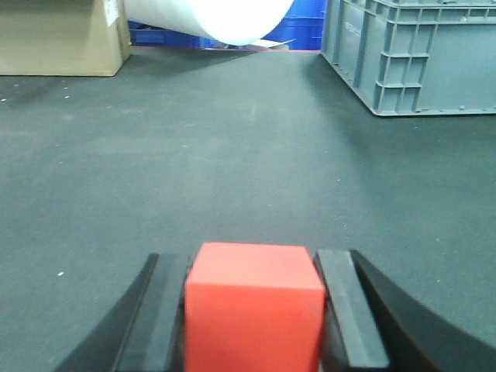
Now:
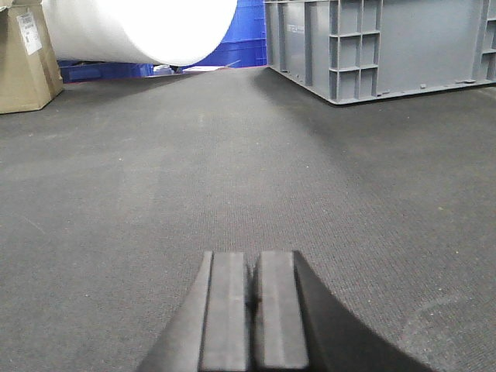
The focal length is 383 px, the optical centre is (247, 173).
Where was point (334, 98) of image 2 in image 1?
[376, 108]
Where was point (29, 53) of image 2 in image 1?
[109, 24]
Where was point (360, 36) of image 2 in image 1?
[410, 58]
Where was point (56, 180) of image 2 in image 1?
[135, 160]
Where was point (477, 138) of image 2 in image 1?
[493, 174]
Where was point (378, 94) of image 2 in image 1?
[418, 110]
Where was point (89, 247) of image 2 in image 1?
[164, 227]
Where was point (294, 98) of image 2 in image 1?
[339, 99]
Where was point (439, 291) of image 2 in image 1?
hidden
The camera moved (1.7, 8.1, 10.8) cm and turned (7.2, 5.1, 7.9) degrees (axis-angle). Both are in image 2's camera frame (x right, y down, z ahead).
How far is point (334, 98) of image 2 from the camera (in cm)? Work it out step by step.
In image 1: (376, 108)
Lens distortion: small
Without the rotation = (376, 108) rotated by (-7.2, -5.1, -7.9) degrees = (331, 144)
Disparity in y = 144 - 98 = 46 px
Pixels from centre = 144 - 173 = -29 px
Depth = (focal length * move down - pixels from centre * move ahead) / disparity = (383 * 8.1 - (-29) * 10.8) / 46 = (3102.3 - (-313.2)) / 46 = 3415.5 / 46 = 74.2 cm
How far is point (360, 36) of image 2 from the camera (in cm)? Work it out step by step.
In image 1: (410, 58)
Lens distortion: small
Without the rotation = (410, 58) rotated by (-7.2, -5.1, -7.9) degrees = (354, 94)
Disparity in y = 94 - 36 = 58 px
Pixels from centre = 94 - 173 = -79 px
Depth = (focal length * move down - pixels from centre * move ahead) / disparity = (383 * 8.1 - (-79) * 10.8) / 58 = (3102.3 - (-853.2)) / 58 = 3955.5 / 58 = 68.2 cm
